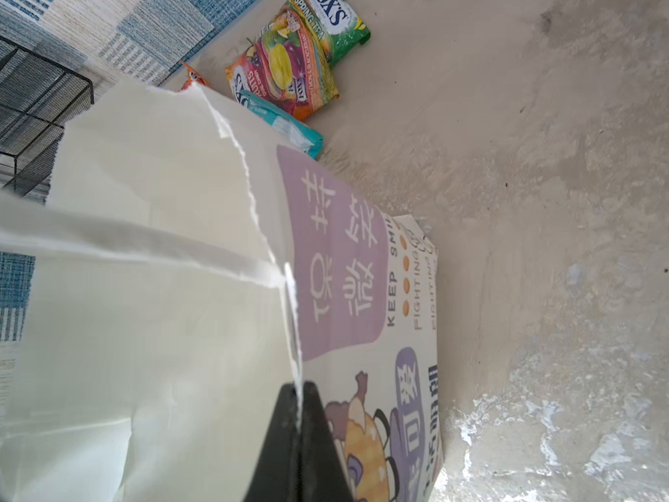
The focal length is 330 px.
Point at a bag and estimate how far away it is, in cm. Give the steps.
Location: (284, 70)
Opposite edges: (256, 41), (308, 115)
Size in pixels = sqrt((308 - 256)^2 + (115 - 41)^2) = 90 px
Physical size ≈ 12.1 cm
Depth = focal length * physical size / size in pixels = 330 * 12.1 / 90 = 44.4 cm
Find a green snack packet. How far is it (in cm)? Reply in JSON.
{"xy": [333, 21], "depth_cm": 40.9}
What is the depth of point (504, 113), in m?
0.311
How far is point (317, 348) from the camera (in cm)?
9.5
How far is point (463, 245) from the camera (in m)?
0.306
